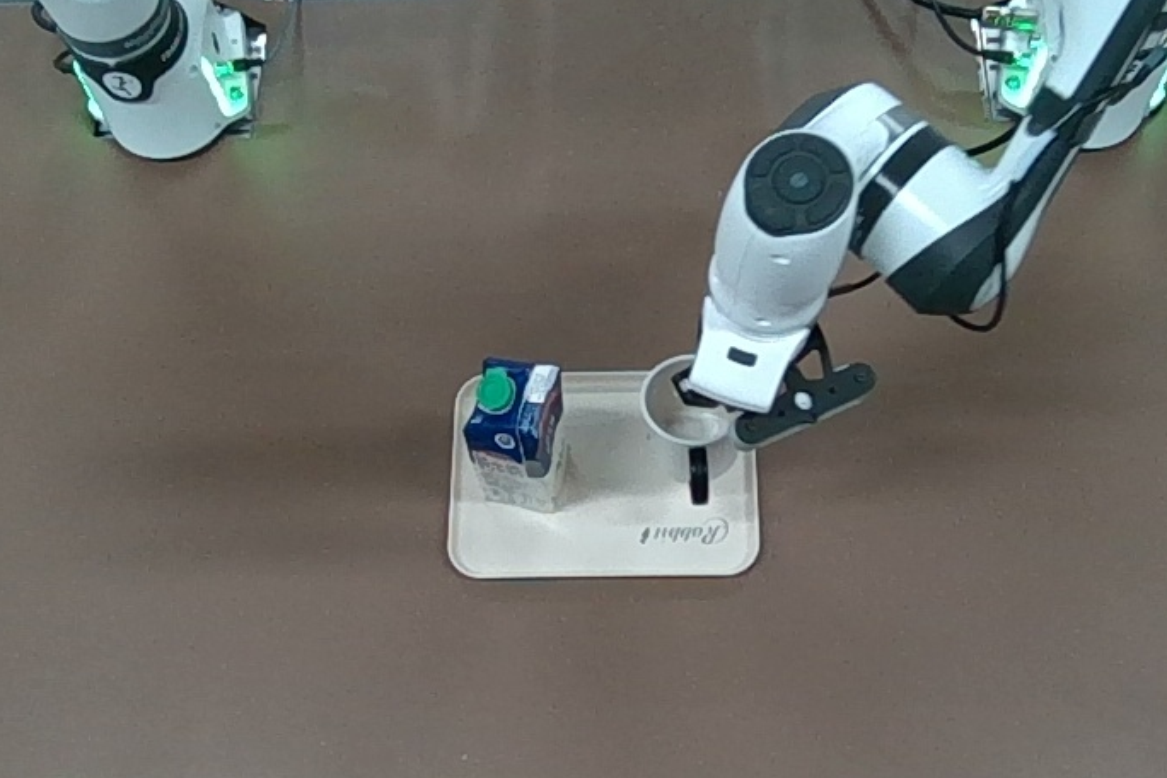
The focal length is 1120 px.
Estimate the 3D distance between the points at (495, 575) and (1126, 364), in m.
0.688
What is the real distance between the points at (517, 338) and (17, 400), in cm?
52.9
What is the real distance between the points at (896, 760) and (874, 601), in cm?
15.1
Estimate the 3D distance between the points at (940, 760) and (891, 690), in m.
0.076
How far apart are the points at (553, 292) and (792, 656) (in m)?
0.465
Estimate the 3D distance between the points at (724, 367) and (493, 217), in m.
0.531
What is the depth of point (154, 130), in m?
1.242
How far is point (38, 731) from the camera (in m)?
1.062
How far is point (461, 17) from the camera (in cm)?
133.9
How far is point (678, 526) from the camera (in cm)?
111.7
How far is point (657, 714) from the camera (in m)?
1.053
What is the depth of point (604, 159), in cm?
126.0
